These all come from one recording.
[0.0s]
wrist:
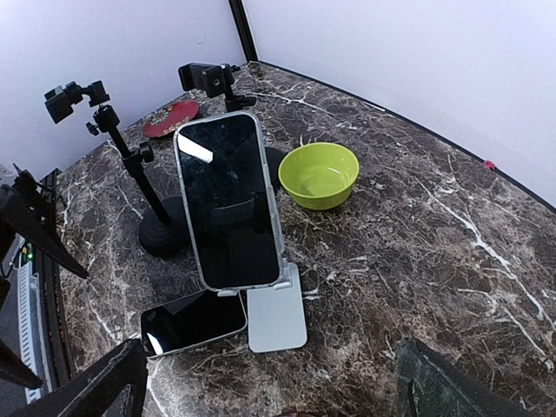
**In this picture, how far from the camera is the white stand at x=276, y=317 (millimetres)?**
329

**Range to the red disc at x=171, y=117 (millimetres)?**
719

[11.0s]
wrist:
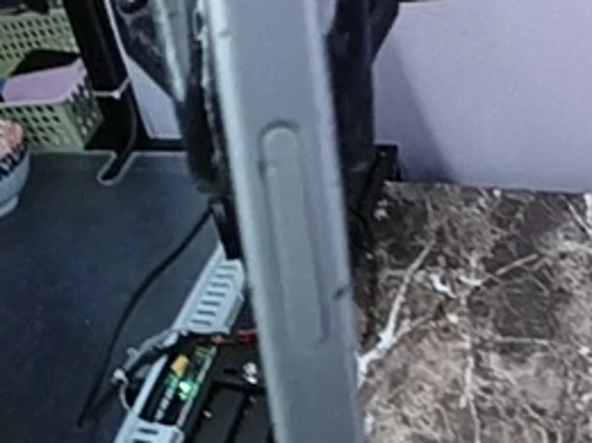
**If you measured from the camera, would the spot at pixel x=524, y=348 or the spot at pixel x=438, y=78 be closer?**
spot at pixel x=524, y=348

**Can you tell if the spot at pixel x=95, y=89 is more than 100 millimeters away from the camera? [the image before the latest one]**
yes

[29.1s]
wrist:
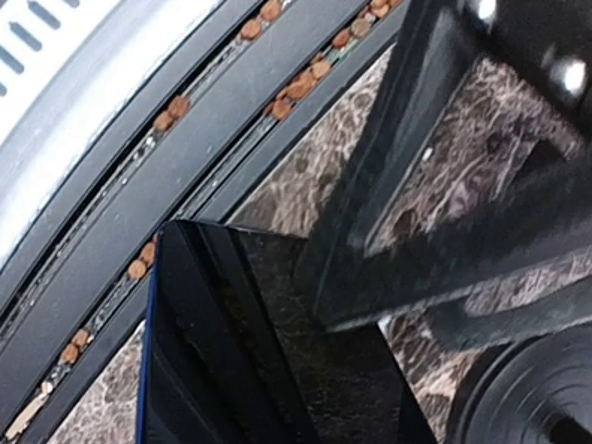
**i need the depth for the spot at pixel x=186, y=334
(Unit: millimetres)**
124

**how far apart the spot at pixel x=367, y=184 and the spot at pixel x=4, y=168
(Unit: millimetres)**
152

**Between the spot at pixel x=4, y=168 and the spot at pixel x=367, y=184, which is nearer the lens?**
spot at pixel x=367, y=184

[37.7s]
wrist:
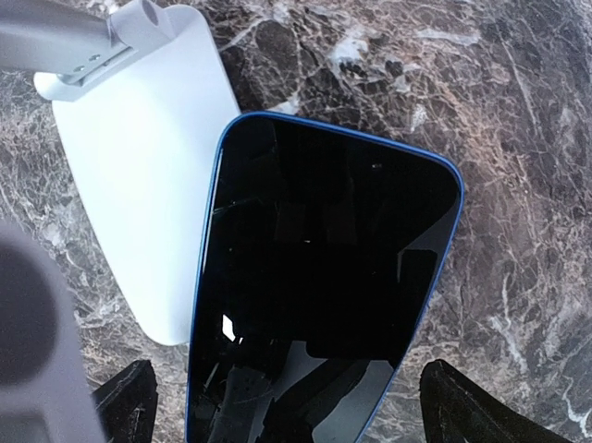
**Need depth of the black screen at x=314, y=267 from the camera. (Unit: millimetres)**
92

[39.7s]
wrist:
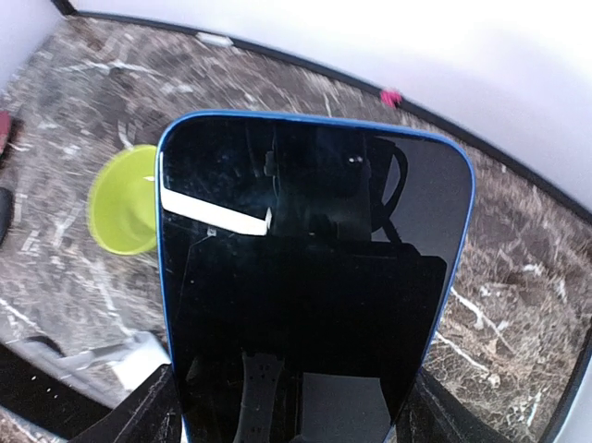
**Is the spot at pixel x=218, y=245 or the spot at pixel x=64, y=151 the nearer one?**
spot at pixel x=218, y=245

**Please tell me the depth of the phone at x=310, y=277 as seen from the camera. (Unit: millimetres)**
67

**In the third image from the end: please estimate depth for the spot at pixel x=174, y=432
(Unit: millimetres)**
94

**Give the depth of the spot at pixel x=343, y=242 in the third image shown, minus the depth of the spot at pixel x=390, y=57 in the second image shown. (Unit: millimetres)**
-609

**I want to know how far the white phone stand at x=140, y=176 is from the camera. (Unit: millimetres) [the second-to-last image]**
95

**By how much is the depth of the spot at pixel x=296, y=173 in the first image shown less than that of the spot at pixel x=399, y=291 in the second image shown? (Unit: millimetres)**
174

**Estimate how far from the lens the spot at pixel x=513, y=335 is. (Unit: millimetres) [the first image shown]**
240

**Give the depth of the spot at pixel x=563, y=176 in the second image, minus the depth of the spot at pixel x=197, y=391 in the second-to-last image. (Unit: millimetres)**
625

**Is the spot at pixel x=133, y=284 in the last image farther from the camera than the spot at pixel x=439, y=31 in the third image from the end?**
yes

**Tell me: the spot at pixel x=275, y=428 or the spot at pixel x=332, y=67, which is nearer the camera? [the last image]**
spot at pixel x=275, y=428

